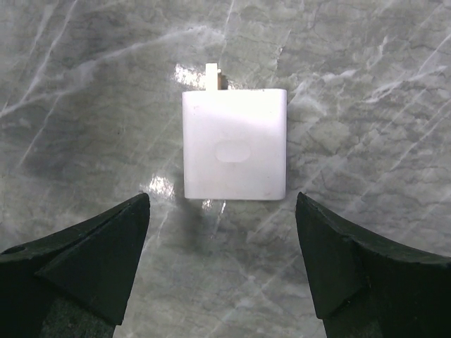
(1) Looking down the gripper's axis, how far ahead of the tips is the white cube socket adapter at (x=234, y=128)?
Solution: 0.023 meters
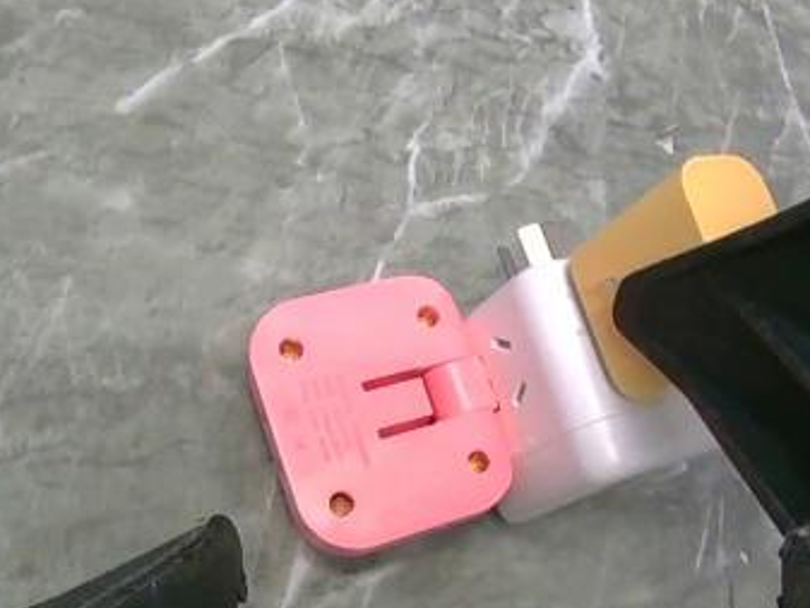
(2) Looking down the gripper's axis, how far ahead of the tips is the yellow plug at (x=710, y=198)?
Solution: 0.085 meters
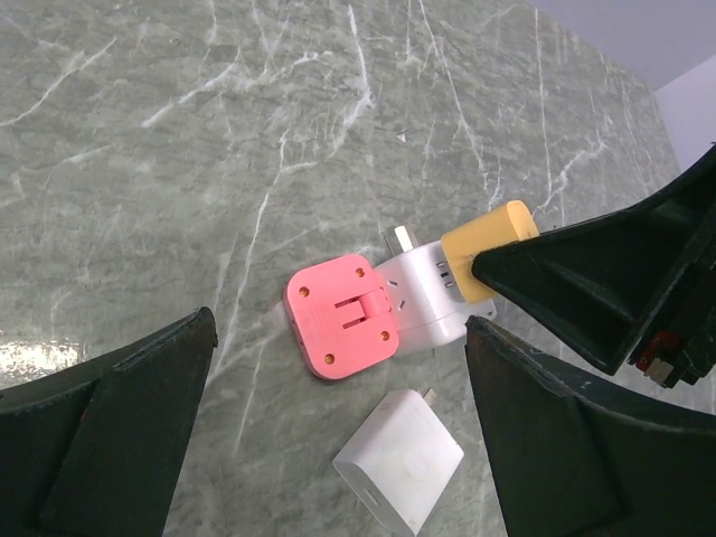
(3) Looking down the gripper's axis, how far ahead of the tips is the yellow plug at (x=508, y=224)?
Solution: 0.072 meters
